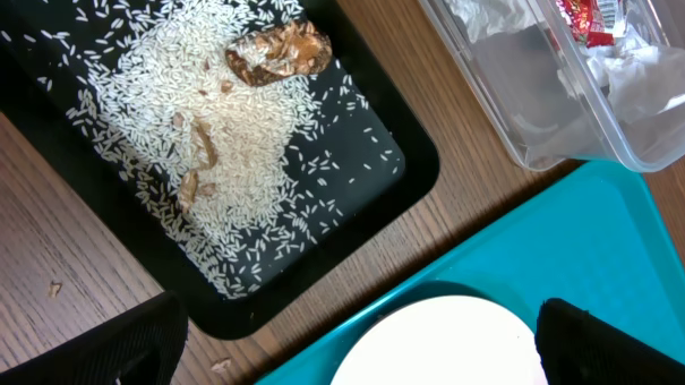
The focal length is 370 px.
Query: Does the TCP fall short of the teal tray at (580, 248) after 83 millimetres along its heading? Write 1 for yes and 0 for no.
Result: 1
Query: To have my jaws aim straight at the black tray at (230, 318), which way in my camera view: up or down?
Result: down
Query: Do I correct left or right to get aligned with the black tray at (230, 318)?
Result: left
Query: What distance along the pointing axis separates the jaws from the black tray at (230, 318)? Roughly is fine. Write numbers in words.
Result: one hundred six millimetres
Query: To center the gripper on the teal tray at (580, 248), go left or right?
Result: right
